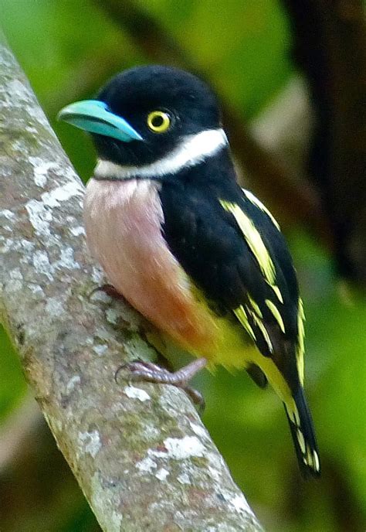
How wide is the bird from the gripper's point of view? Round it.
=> 5 centimetres.
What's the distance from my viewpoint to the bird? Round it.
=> 37 centimetres.
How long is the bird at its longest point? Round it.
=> 13 centimetres.
